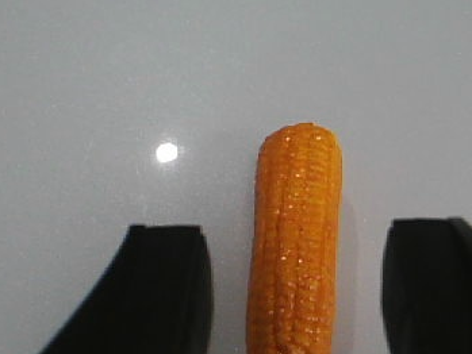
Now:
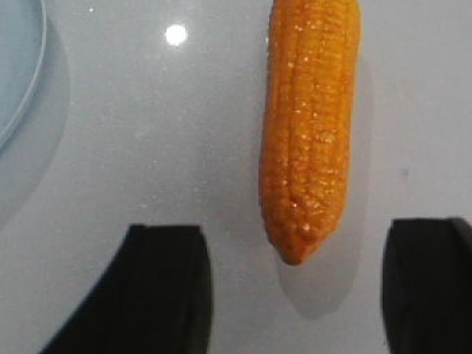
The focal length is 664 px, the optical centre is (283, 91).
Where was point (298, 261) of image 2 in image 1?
out of view
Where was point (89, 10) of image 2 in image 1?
[86, 156]
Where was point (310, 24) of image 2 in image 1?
[295, 173]
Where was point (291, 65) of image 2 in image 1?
[277, 212]
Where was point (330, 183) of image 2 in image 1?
[316, 330]
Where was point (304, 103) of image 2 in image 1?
[290, 250]
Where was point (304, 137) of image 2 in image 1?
[290, 284]
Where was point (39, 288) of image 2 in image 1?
out of view
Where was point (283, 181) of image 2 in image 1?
[269, 330]
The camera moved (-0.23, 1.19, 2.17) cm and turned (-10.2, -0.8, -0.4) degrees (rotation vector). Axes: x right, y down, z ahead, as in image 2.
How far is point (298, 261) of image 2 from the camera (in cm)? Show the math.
In image 1: out of view, so can't triangulate
Depth ~ 27.7 cm
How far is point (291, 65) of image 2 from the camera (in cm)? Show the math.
In image 1: (277, 212)
Lens distortion: small
Corrected for the turn = (277, 212) rotated by (10.2, 0.8, 0.4) degrees = (286, 92)
Shift in y = 92 - 65 = 27 px
Pixels from centre = 92 - 91 = 1 px
Depth = (focal length * move down - pixels from centre * move ahead) / shift = (664 * 1.19 - 1 * 2.17) / 27 = (790.16 - 2.17) / 27 = 787.99 / 27 = 29.2 cm
